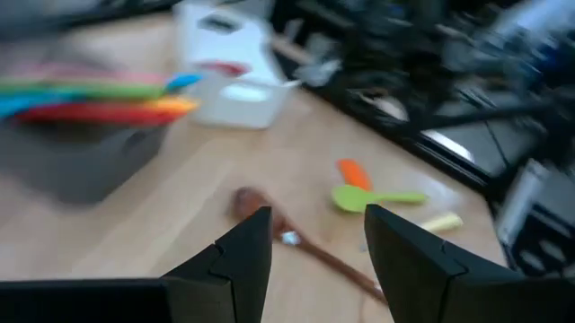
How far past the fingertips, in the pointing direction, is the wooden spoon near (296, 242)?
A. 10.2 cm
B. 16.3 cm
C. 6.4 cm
B
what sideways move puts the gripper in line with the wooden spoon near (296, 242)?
left 0.3 cm
